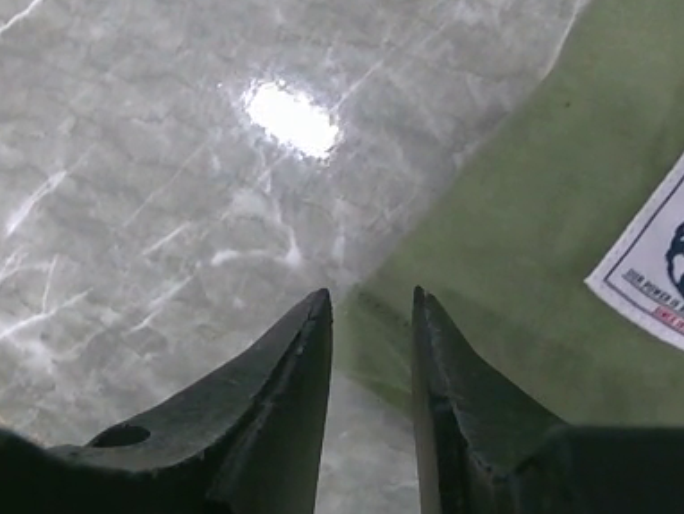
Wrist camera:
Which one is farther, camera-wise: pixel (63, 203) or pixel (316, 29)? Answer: pixel (63, 203)
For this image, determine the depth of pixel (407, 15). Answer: 15.2 cm
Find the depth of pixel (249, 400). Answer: 9.1 cm
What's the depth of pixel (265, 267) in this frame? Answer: 17.9 cm
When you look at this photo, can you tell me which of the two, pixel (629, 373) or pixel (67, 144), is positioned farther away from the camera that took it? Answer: pixel (67, 144)
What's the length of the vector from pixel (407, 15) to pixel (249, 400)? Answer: 9.7 cm
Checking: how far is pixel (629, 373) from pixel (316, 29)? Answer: 10.7 cm
